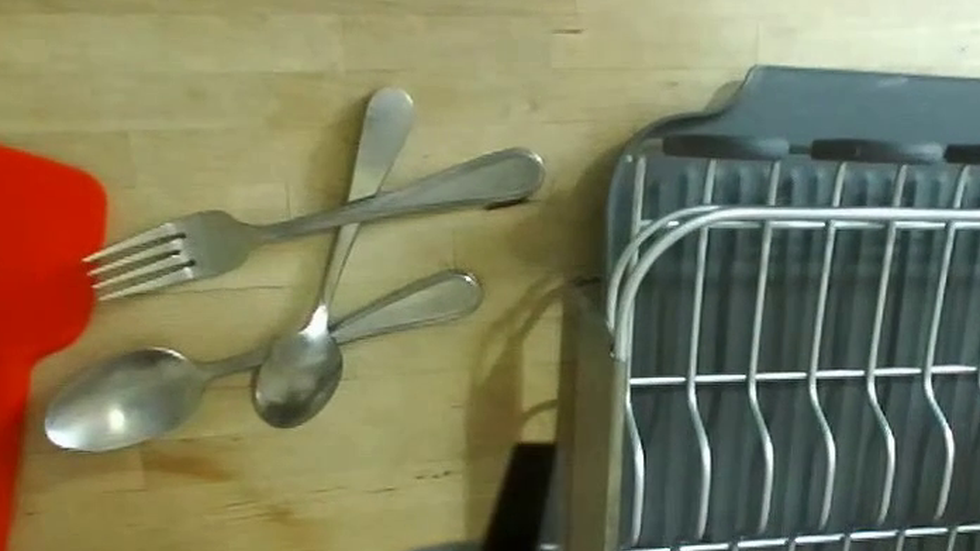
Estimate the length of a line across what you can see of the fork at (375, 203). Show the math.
Real span ≈ 20.0 cm
Opposite edges: (91, 272), (541, 163)
Apparent span = √((541 − 91)² + (272 − 163)²) = 463 px
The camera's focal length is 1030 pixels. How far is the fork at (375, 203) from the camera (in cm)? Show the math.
Depth = focal length × real span ÷ apparent span = 1030 × 20.0 ÷ 463 = 44.5 cm
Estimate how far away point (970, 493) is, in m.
0.53
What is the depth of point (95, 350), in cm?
45.7
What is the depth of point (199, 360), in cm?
46.9
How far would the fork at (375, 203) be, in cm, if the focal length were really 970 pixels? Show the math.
Depth = focal length × real span ÷ apparent span = 970 × 20.0 ÷ 463 = 41.9 cm
